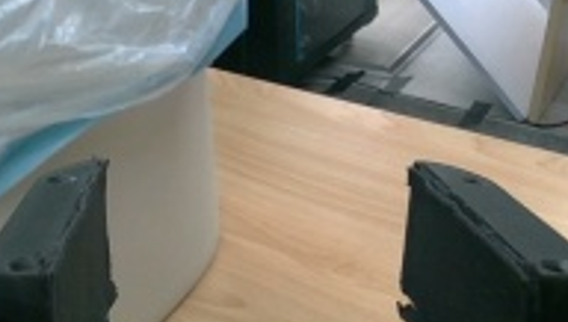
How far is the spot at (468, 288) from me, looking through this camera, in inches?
3.3
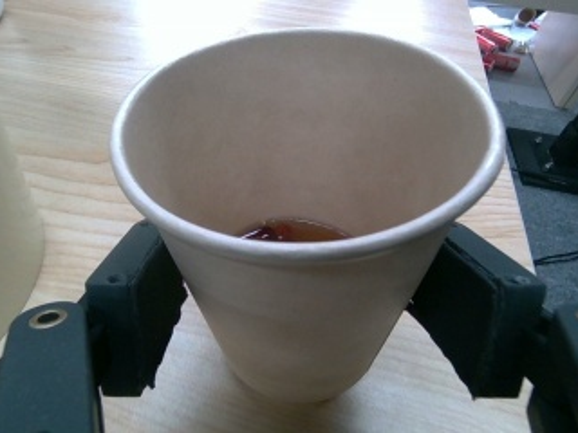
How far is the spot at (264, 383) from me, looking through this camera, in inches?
3.6
